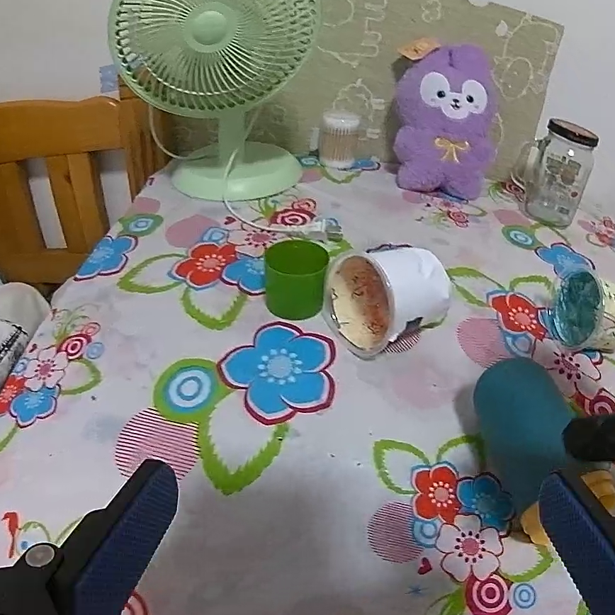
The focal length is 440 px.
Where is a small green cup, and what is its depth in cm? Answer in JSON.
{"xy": [306, 300], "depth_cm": 33.2}
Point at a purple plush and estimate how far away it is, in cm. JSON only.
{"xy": [448, 96], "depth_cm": 48.3}
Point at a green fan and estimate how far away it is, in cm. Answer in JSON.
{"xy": [215, 15], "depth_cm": 29.7}
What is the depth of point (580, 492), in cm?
9.2
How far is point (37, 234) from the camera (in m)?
0.64
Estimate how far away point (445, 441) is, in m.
0.28
